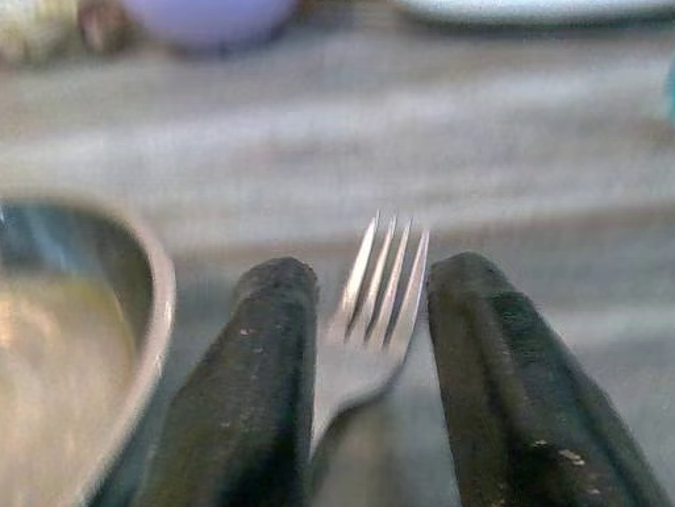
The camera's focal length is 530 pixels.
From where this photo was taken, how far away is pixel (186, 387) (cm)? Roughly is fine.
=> That's 7 centimeters.
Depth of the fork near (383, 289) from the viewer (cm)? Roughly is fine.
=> The fork near (383, 289) sits about 16 centimeters away.
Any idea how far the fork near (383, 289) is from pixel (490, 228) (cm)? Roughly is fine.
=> They're about 5 centimeters apart.
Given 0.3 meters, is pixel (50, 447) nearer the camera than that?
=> Yes
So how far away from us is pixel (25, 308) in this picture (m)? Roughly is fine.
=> It's roughly 0.16 meters from the lens.
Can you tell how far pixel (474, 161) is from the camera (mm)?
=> Somewhere near 214 millimeters.
